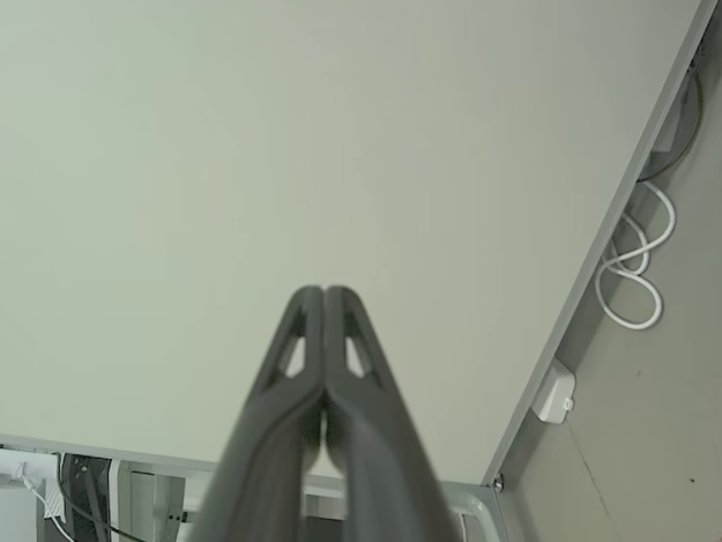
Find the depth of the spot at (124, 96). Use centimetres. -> 67.3 cm, roughly.
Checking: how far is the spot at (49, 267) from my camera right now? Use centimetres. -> That's 78.0 cm.
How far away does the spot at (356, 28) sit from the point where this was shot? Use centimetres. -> 65.6 cm from the camera.
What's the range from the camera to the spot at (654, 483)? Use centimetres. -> It's roughly 73.2 cm from the lens.
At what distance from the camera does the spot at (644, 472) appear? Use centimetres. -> Close to 75.6 cm.
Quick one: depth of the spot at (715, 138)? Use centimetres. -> The spot at (715, 138) sits about 72.6 cm away.
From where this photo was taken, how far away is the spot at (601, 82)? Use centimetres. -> The depth is 70.7 cm.
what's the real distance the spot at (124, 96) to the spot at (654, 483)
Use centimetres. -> Roughly 82.9 cm.
